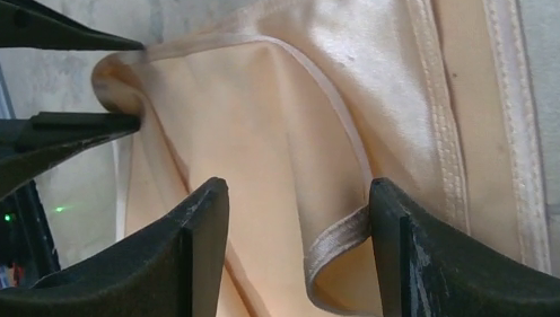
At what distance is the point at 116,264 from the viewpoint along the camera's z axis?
3.30 inches

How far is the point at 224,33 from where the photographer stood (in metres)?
0.223

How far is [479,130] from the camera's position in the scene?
0.455 ft

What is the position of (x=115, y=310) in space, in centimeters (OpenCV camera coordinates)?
(-2.1, 1.9, 6.4)

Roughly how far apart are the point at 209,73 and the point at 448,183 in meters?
0.130

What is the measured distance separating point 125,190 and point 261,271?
0.133 metres

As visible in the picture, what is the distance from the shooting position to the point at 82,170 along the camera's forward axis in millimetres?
370

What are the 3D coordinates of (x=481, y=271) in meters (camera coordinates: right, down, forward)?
(0.032, 0.018, 0.077)

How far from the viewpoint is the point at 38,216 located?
1.494ft

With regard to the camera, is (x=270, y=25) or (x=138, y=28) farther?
(x=138, y=28)

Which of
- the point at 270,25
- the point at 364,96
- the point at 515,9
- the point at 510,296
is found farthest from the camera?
the point at 270,25

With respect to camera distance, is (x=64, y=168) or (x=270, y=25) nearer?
(x=270, y=25)

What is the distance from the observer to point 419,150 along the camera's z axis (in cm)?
15.4

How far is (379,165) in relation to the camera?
0.167 m

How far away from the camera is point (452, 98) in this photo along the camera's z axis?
0.144m

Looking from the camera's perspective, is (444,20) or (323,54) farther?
(323,54)

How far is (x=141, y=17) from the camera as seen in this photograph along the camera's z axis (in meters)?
0.280

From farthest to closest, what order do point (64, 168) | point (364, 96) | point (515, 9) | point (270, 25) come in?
point (64, 168)
point (270, 25)
point (364, 96)
point (515, 9)

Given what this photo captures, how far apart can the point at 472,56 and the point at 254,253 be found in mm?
131

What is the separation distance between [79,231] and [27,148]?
0.174 meters

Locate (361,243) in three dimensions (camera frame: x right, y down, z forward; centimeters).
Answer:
(2.7, 2.8, 16.3)

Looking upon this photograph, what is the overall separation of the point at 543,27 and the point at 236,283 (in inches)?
6.74
